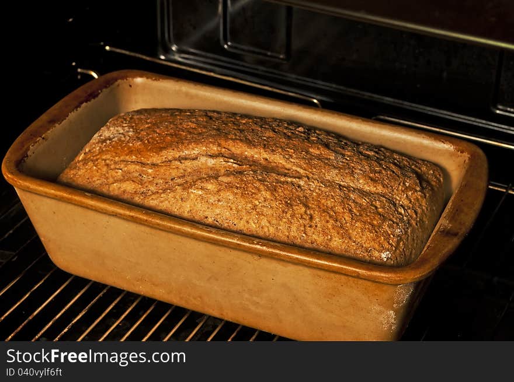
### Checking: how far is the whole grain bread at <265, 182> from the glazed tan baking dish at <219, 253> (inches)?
Best guess: 1.9 inches.

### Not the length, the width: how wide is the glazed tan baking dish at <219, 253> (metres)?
0.117 metres or so.

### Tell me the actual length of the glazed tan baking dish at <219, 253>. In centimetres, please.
It measures roughly 23.5 centimetres.

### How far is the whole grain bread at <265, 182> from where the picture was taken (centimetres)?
The whole grain bread at <265, 182> sits about 63.3 centimetres away.

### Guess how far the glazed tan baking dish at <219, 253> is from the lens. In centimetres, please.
About 61.0 centimetres from the camera.

